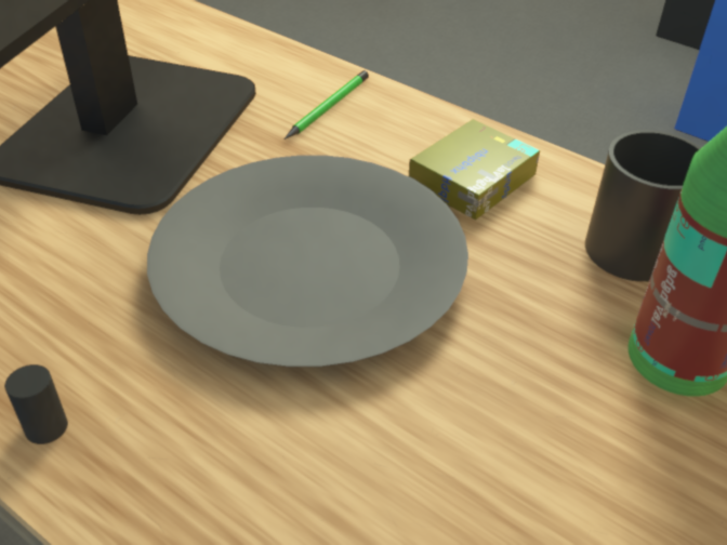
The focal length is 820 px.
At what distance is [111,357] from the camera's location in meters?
0.541

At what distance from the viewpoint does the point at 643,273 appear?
59.8 centimetres

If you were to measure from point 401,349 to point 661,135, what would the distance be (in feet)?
0.824

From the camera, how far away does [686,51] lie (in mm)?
2156

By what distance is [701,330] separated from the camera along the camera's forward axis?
19.12 inches

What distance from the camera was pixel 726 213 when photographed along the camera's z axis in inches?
17.05

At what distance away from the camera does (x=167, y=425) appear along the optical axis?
0.501 meters

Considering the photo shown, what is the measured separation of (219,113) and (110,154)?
0.351 ft

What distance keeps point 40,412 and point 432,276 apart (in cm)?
27.2

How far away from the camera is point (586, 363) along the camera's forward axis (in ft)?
1.784

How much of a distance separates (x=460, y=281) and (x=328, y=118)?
0.263m

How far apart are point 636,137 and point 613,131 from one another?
1.334 meters

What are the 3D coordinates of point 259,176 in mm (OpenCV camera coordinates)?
(-85, -78, 665)

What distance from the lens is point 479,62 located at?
2087 mm

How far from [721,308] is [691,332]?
2.6 centimetres

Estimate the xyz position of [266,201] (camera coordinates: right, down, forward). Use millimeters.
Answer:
(-77, -57, 654)

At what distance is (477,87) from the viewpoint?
78.52 inches

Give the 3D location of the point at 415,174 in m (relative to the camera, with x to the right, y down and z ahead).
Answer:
(0.043, -0.081, 0.675)
